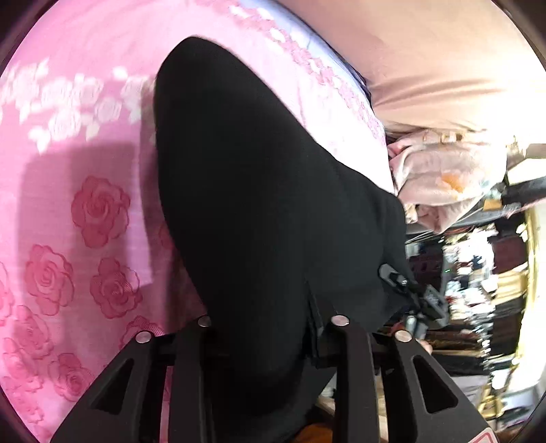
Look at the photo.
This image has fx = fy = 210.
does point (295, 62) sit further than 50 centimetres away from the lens no
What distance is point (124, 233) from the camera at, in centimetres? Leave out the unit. 9.5
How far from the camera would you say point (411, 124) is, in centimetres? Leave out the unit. 56.8
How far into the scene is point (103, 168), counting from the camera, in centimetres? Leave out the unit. 8.7
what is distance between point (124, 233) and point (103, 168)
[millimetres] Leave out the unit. 41
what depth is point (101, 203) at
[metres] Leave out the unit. 0.086
